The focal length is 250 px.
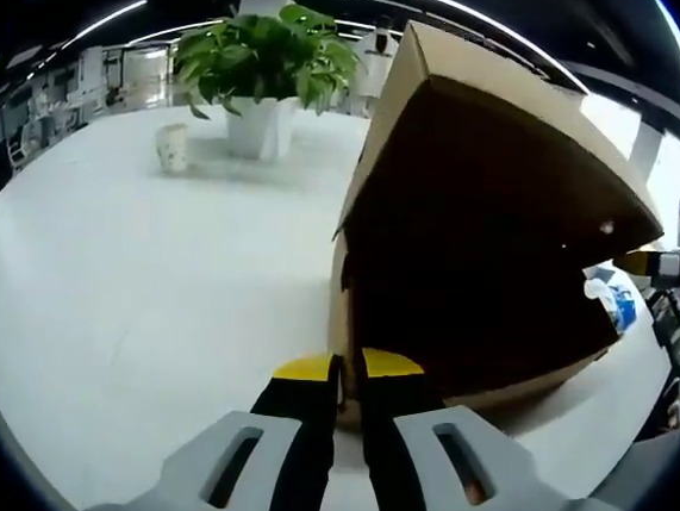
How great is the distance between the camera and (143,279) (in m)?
0.211

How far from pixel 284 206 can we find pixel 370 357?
28.7cm

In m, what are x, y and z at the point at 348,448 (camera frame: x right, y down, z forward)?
(0.006, 0.140, 0.143)

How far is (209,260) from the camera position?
25.1 cm

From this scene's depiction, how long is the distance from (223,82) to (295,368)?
1.452 ft

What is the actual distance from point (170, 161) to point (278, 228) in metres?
0.267

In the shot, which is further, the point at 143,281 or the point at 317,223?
the point at 317,223

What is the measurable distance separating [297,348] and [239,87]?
402 mm

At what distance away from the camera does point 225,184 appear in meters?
0.371

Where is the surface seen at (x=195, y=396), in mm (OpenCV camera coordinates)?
(-110, 110, 148)

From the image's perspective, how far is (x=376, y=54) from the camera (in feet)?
6.197

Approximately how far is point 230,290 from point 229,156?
1.134ft

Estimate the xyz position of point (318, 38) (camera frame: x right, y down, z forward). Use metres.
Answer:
(-0.041, -0.397, 0.336)

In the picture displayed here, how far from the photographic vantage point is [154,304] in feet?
0.639

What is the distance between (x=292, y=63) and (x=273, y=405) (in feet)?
1.460

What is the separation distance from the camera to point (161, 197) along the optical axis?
31.9cm

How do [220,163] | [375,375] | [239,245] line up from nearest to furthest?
[375,375], [239,245], [220,163]

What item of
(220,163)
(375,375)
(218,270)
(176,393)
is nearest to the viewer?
(375,375)

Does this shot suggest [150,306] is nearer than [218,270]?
Yes

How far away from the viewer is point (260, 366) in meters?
0.182

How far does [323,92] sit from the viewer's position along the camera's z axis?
14.22 inches

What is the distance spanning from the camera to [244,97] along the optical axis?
34.4 centimetres

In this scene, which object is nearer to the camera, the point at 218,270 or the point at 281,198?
the point at 218,270
